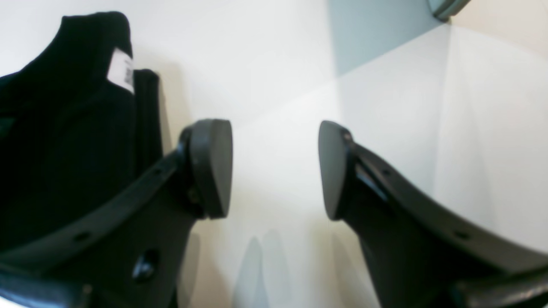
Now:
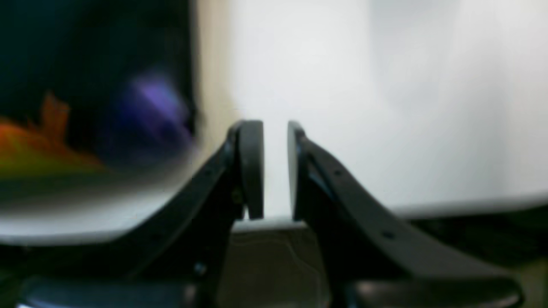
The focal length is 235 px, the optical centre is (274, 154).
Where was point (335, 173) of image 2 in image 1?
on the gripper
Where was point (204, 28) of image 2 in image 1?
hidden
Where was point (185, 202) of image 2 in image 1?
on the gripper
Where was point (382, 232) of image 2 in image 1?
on the gripper
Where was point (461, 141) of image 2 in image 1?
out of view
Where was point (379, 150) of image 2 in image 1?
out of view
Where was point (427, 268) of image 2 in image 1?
on the gripper
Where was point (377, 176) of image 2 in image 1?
out of view
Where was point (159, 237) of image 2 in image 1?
on the gripper
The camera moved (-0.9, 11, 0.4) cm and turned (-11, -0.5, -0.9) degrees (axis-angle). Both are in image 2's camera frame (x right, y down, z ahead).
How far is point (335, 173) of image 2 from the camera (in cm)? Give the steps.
Match in image 1: it moves with the camera, so can't triangulate
Depth by eye: about 8.3 cm
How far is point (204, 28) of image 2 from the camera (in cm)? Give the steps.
Match in image 1: hidden, so can't triangulate
Depth by eye: about 18.3 cm
